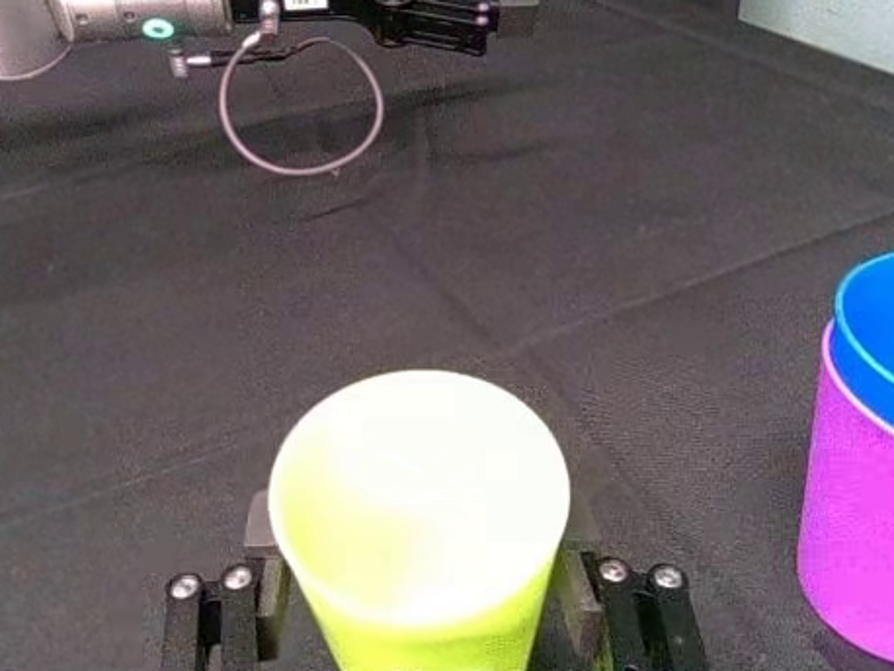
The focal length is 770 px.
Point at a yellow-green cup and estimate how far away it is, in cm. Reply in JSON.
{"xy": [420, 486], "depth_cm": 17.9}
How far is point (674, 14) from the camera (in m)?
0.615
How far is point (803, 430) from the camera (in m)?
0.262
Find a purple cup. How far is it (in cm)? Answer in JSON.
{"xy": [893, 533], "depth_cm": 17.1}
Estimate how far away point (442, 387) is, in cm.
17.3
